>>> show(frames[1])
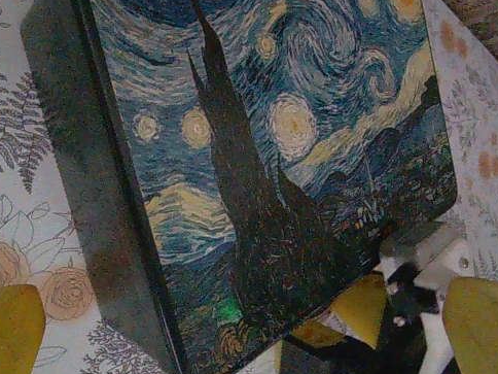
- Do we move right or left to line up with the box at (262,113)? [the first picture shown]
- right
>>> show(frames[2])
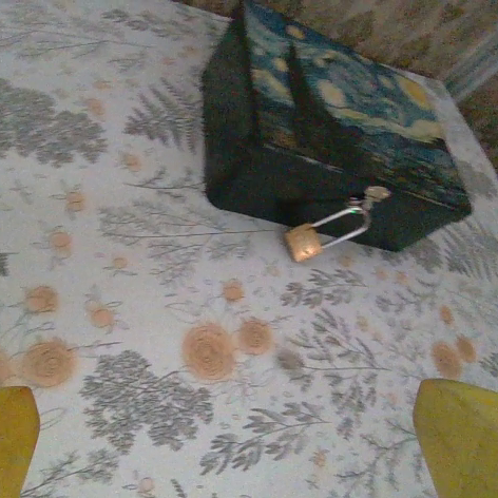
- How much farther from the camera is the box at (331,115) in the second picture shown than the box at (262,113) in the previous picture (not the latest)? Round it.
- 16 centimetres
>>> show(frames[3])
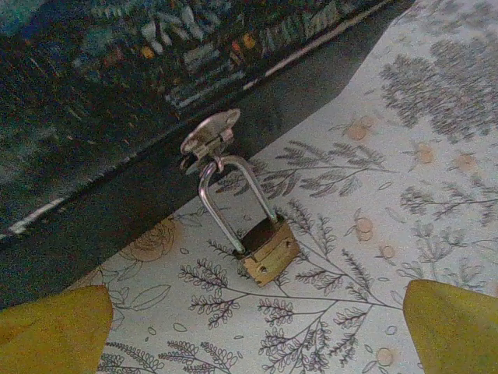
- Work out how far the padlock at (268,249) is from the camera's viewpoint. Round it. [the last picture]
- approximately 14 centimetres
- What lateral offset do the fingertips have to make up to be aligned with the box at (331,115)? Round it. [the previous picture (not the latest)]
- right 9 centimetres
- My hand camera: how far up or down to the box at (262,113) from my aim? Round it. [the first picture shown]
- up 1 centimetre
